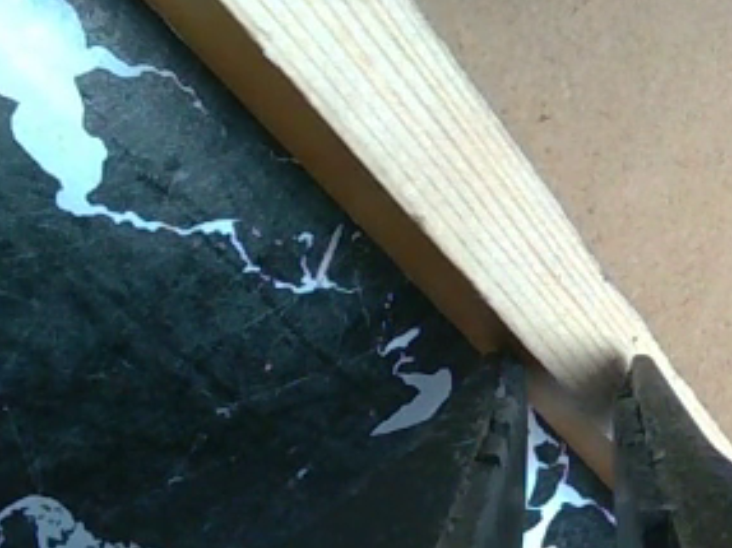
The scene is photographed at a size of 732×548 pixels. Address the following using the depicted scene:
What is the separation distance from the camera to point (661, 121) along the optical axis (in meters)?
0.15

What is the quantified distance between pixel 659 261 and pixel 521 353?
0.03 metres

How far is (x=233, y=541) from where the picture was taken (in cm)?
14.2

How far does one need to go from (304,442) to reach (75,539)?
2.9 cm

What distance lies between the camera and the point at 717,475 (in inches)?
3.74

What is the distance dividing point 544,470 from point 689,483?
82 mm

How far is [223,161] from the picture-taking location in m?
0.12

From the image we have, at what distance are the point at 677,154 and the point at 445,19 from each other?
0.160ft

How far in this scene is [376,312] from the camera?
14.3 centimetres

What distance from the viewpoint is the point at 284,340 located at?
0.448 feet

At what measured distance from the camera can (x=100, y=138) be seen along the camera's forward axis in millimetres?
115

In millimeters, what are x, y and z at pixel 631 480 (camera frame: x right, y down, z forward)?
(24, 19, 98)

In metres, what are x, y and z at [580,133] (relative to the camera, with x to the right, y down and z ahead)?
(0.028, -0.018, 0.143)

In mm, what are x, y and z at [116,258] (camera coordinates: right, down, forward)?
(-25, -2, 121)

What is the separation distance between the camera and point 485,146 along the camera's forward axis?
4.65 inches

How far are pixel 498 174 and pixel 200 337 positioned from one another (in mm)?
38

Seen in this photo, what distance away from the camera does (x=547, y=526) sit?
18.0 centimetres

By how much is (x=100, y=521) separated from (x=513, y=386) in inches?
1.90
